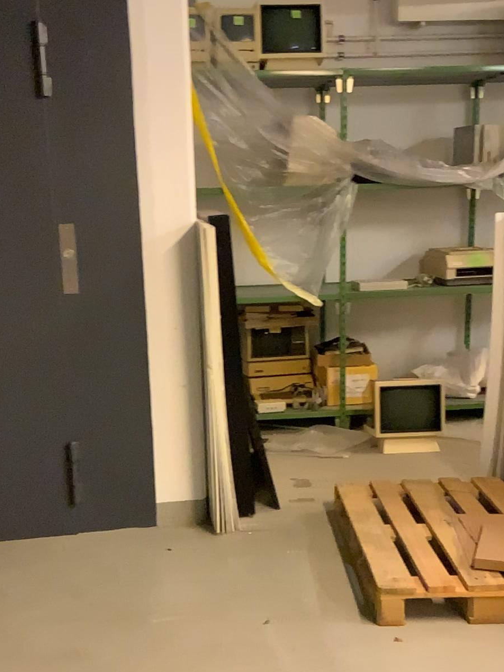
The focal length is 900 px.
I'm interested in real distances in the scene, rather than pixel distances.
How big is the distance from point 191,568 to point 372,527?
78 cm

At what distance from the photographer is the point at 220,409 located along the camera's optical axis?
4.11m

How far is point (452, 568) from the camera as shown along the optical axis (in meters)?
3.28

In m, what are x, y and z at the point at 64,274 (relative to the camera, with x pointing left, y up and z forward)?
(0.82, 0.27, 3.93)

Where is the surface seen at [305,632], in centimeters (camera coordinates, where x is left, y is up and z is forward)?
(-19, -105, 312)

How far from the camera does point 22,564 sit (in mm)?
3780

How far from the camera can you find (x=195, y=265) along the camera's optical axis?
4022 mm

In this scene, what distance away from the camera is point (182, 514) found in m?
4.24

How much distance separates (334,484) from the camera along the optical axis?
438 cm

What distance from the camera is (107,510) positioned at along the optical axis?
4129 millimetres

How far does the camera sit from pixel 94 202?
3.91 m

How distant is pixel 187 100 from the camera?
393cm

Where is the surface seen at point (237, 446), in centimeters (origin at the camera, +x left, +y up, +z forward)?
(7, -53, 425)

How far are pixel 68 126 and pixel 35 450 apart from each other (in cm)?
143
